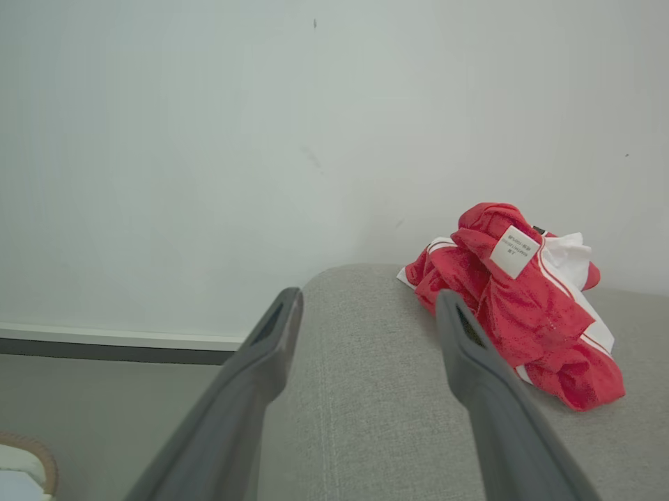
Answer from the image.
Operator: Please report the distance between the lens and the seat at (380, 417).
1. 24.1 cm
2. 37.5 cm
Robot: 1
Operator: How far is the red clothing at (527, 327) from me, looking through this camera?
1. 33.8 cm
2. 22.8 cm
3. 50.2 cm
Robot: 2
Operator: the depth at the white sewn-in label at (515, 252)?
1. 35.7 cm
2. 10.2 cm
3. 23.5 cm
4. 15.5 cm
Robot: 3
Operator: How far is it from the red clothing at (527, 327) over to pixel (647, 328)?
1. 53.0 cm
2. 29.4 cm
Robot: 2
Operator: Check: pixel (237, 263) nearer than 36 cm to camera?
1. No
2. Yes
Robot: 1
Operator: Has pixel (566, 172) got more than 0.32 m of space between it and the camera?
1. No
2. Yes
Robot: 2
